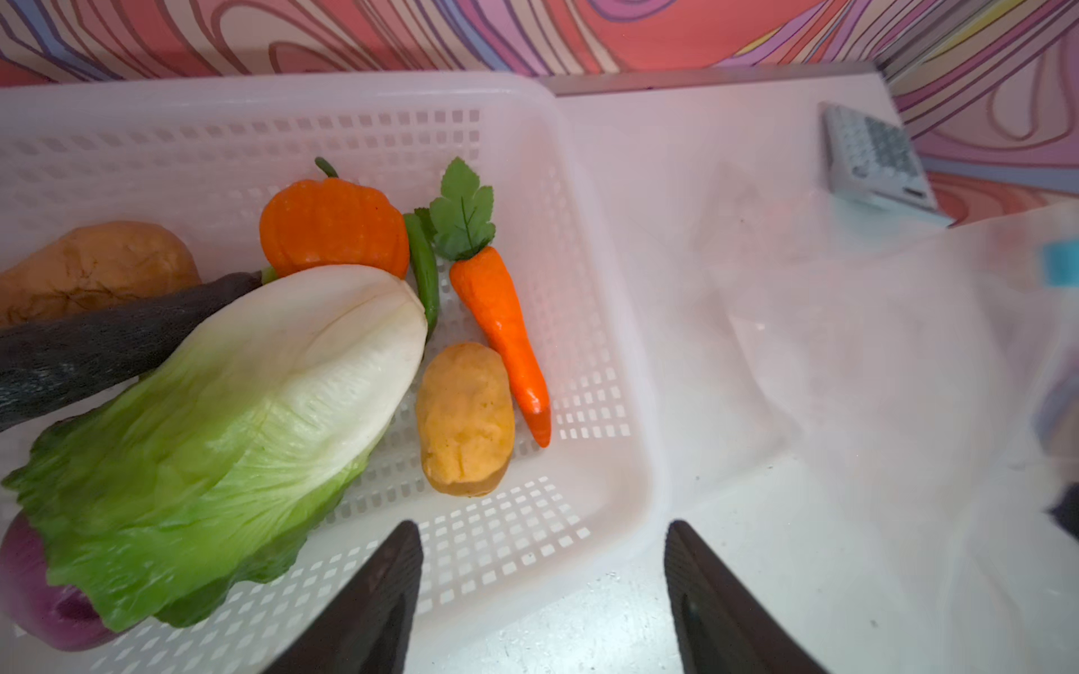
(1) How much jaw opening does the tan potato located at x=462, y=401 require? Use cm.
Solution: 5.8 centimetres
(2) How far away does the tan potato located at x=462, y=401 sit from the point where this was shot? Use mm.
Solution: 224 millimetres
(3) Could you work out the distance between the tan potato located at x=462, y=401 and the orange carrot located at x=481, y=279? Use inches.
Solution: 3.2 inches
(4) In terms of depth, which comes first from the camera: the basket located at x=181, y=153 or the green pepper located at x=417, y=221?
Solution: the basket
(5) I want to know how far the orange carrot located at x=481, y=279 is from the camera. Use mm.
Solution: 261 millimetres
